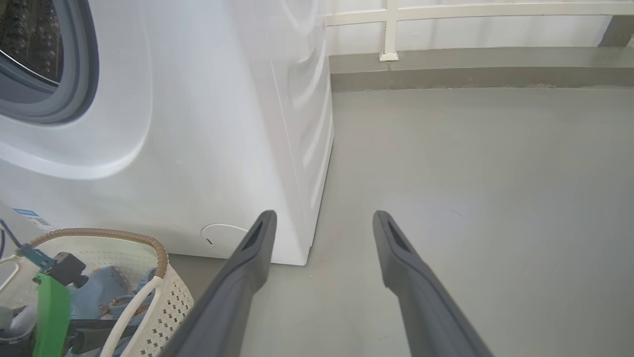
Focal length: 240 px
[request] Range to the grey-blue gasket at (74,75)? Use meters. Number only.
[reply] 0.225
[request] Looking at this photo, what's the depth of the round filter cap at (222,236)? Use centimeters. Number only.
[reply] 36.6
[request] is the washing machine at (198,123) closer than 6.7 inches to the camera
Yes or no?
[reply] No.
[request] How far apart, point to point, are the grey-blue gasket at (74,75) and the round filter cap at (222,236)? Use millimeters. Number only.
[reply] 251
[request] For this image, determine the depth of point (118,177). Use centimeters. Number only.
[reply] 30.9
